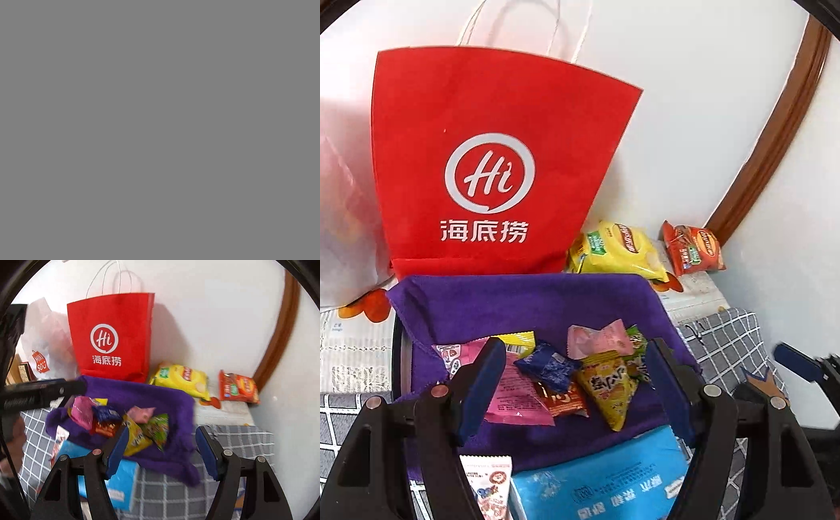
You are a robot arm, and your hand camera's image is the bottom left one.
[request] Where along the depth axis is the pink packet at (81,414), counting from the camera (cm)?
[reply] Maybe 21.6 centimetres.
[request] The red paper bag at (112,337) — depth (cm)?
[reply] Depth: 26.3 centimetres.
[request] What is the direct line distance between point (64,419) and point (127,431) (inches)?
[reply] Straight line: 10.5 inches.
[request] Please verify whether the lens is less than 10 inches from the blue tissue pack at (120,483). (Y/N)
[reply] Y
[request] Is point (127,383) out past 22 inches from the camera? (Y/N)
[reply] N
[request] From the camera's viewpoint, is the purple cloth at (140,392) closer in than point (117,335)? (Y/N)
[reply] N
